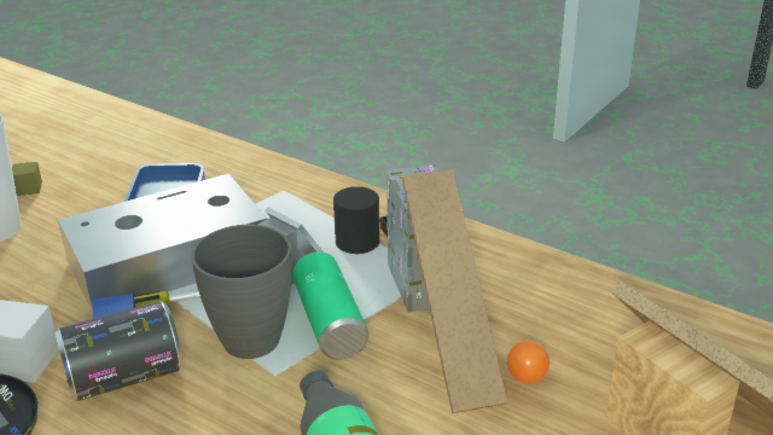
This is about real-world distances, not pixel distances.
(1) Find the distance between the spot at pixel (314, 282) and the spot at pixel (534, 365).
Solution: 0.251 metres
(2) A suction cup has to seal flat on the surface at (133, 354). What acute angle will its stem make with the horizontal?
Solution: 26°
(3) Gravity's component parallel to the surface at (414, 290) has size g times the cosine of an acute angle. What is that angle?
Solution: 0°
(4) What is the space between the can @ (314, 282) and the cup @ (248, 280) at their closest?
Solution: 0.022 metres
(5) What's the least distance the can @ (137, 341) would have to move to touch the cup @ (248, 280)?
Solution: 0.033 metres
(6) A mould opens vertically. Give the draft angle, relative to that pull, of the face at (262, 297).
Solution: 5°
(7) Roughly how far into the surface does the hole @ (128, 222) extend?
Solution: 0.017 metres
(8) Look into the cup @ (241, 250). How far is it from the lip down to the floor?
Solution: 0.114 metres
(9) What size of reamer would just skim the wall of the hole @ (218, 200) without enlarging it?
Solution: 0.028 metres
